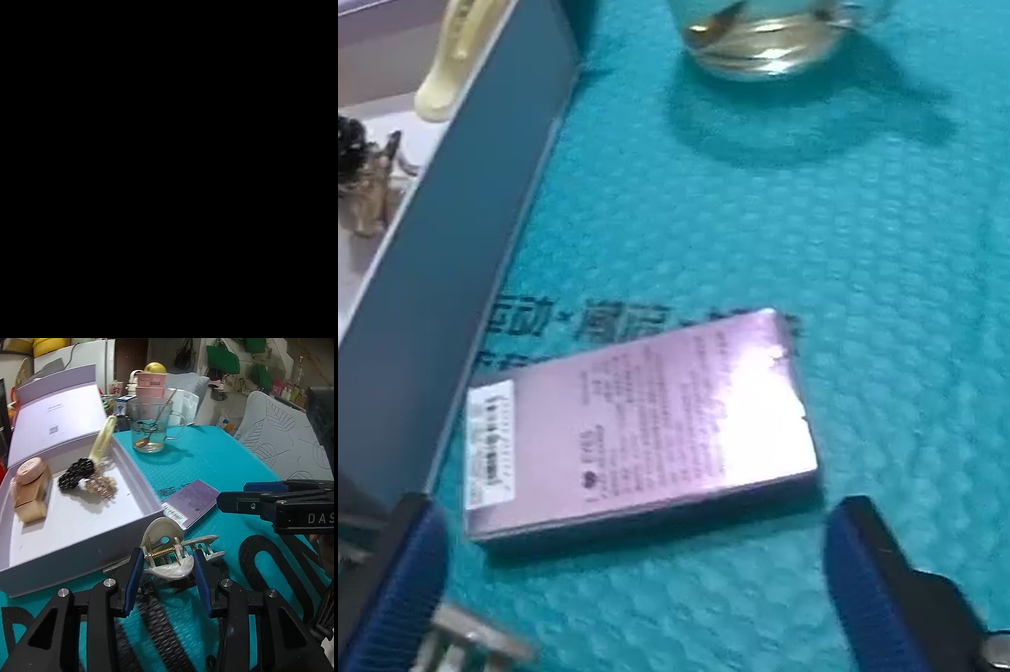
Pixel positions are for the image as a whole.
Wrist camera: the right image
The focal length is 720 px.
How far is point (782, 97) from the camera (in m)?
0.267
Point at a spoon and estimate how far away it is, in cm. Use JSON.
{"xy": [721, 27], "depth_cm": 26.1}
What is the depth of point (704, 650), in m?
0.155
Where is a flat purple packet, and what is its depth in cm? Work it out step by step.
Position in the image: (641, 429)
Edges: (465, 470), (798, 391)
Size in the image = sqrt((798 - 465)^2 + (470 - 391)^2) = 342 px
Physical size ≈ 8.9 cm
Depth = focal length * physical size / size in the image = 720 * 8.9 / 342 = 18.7 cm
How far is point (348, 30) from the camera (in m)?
0.314
